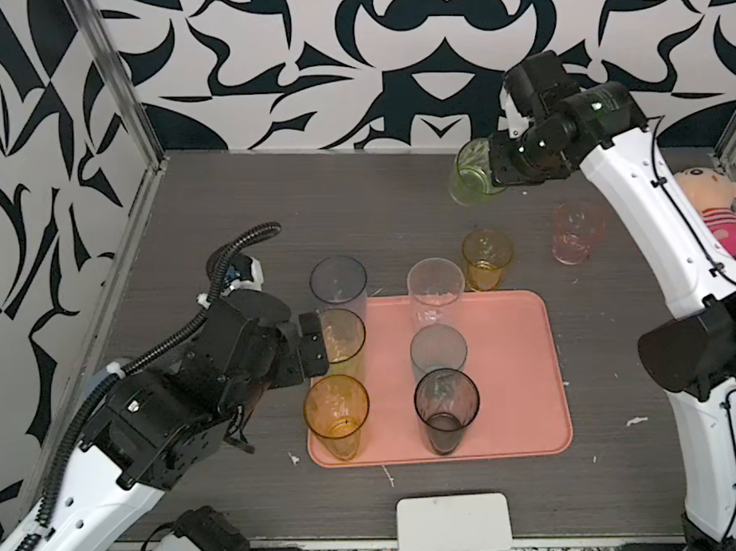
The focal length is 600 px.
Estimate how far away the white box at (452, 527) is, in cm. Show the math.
Real span ≈ 14.7 cm
Endpoints: (393, 527), (512, 527)
Span in pixels = 512 - 393 = 119 px
Distance from the camera = focal length * real span / span in pixels = 600 * 14.7 / 119 = 74.1 cm
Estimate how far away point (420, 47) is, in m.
1.11
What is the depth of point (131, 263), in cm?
110.5
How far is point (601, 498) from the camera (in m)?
0.83
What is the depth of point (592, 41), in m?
1.11
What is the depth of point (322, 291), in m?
0.89
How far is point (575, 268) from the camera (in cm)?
107.2
